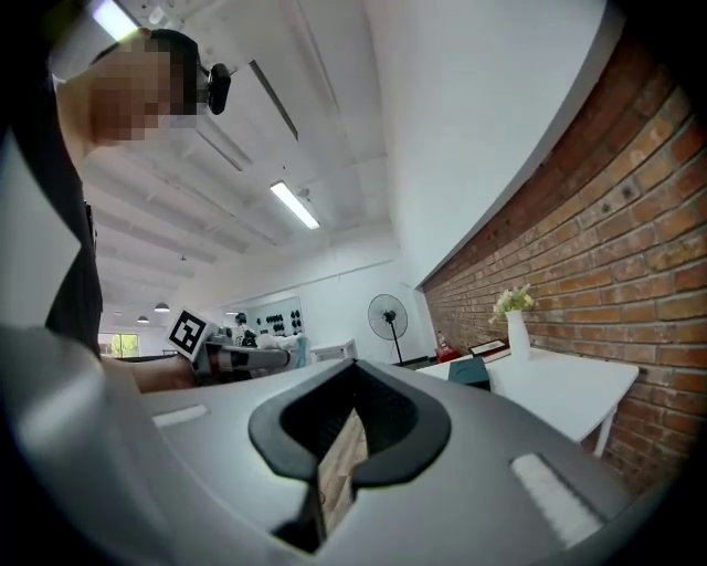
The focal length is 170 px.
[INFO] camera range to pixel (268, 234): 3.7 m.
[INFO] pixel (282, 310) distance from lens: 3.9 m.
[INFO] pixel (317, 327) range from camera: 3.6 m.
